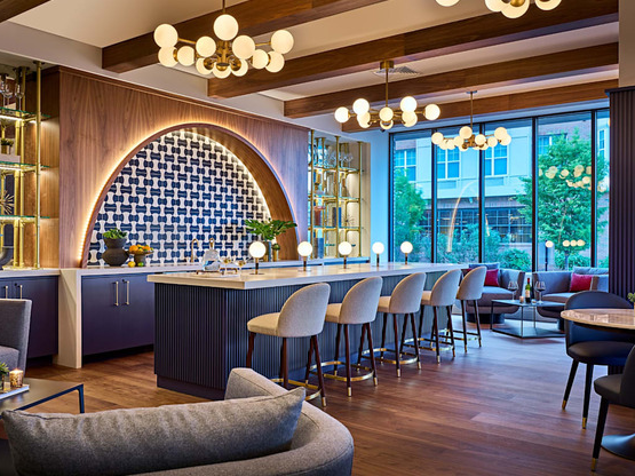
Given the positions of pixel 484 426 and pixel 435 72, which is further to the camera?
pixel 435 72

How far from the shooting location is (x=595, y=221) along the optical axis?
8.75 meters

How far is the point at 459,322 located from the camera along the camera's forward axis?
28.3 feet

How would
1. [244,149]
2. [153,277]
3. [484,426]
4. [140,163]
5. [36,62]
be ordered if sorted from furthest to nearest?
[244,149] → [140,163] → [36,62] → [153,277] → [484,426]

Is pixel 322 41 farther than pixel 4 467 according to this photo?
Yes

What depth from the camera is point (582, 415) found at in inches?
158

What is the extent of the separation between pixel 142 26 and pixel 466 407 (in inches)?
167

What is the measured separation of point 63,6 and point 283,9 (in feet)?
6.20

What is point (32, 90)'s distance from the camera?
19.3 feet

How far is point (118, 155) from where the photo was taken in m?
6.25

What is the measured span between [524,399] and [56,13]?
194 inches

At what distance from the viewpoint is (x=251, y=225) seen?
16.9 feet

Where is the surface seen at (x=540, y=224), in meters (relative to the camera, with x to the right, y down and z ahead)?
(3.39, -0.20, 9.21)

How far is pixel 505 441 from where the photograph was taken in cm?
361

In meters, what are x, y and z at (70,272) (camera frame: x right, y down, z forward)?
(-2.29, 0.32, 5.51)

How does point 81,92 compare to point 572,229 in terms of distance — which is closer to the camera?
point 81,92

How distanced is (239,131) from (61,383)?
5.08 metres

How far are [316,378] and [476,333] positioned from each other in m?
2.95

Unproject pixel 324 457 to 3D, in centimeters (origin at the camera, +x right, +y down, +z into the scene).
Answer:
(1, 48, 133)

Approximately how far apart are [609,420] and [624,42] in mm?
2752

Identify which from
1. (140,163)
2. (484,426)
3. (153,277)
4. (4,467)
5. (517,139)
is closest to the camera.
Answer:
(4,467)

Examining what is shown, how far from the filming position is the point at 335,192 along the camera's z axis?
985 cm

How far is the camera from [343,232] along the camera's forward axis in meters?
10.2
